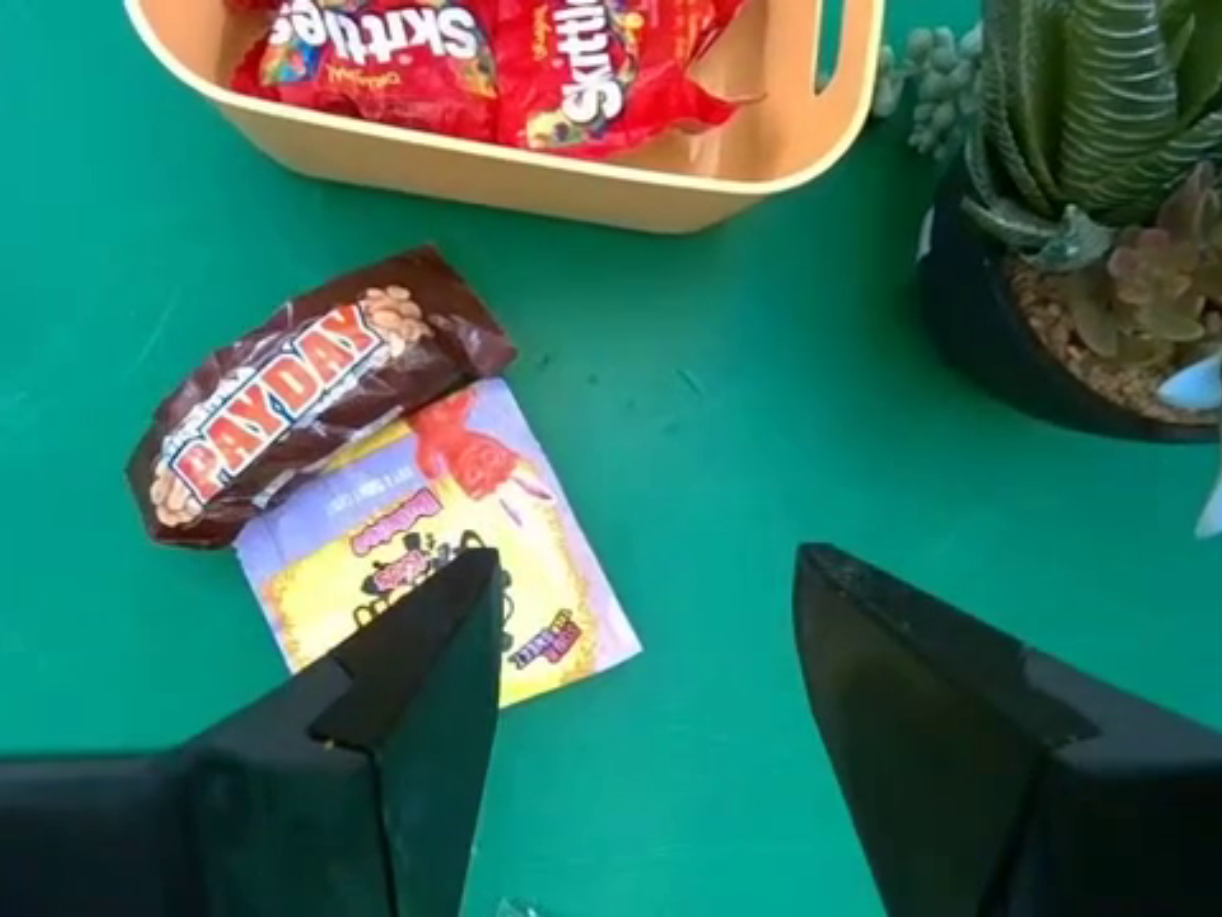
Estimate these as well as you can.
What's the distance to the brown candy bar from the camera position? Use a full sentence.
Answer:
The distance between the camera and the brown candy bar comes out to 19.6 cm.
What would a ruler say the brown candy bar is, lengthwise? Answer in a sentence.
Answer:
The longest visible dimension of the brown candy bar is 9.5 cm.
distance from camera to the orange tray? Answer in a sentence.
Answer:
The orange tray has a depth from the camera of 18.3 cm.
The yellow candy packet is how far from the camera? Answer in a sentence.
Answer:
The yellow candy packet lies at roughly 21.2 cm from the camera.
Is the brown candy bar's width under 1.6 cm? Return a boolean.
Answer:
false
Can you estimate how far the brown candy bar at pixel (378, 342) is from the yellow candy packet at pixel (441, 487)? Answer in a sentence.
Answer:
The distance separating the yellow candy packet at pixel (441, 487) and the brown candy bar at pixel (378, 342) is roughly 4.1 cm.
